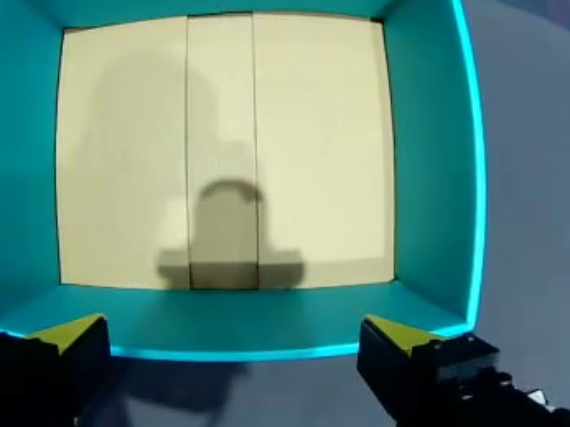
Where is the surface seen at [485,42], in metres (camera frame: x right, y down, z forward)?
(0.269, -0.217, 0.362)

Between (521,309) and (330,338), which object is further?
(521,309)

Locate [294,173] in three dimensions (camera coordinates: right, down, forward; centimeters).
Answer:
(0.9, -3.8, 33.5)

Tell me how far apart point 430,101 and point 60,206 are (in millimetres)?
369

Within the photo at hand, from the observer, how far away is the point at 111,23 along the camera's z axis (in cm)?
29.5

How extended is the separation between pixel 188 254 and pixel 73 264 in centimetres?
12.7

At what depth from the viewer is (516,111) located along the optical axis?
0.374 metres

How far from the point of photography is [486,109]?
0.367 meters

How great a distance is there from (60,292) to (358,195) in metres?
0.311

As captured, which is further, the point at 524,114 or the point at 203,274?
the point at 524,114

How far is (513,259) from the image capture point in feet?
1.269

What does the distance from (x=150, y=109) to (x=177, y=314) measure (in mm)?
194

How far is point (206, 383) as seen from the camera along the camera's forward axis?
34.3 centimetres

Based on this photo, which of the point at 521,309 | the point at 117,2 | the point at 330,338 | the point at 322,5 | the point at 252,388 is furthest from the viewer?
the point at 521,309

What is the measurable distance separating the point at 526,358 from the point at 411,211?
35.1cm

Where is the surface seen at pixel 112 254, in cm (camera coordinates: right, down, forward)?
(-17.1, 4.3, 31.7)

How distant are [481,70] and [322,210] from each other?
277mm

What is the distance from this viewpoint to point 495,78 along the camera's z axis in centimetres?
36.6

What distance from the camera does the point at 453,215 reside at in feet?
0.814

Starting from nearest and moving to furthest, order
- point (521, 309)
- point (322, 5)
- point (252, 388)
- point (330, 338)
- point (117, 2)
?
point (330, 338)
point (117, 2)
point (322, 5)
point (252, 388)
point (521, 309)

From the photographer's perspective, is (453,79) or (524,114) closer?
(453,79)

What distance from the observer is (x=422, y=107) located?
28.4cm

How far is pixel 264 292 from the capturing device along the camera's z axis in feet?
1.076
